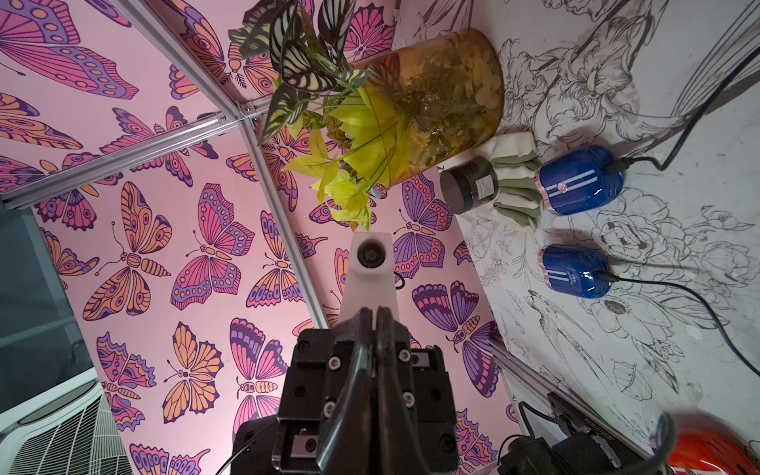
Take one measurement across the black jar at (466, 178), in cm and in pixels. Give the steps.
True size ≈ 6.3 cm
Opposite edges: (461, 164), (478, 205)
Apparent size = sqrt((478 - 461)^2 + (205 - 164)^2) = 44 px
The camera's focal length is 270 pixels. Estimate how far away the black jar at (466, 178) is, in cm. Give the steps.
Depth = focal length * true size / apparent size = 270 * 6.3 / 44 = 38.7 cm
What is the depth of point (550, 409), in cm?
51.0
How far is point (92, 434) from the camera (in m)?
1.625
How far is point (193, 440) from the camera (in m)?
0.670
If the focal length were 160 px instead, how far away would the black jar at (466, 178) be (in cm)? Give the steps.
Depth = focal length * true size / apparent size = 160 * 6.3 / 44 = 22.9 cm
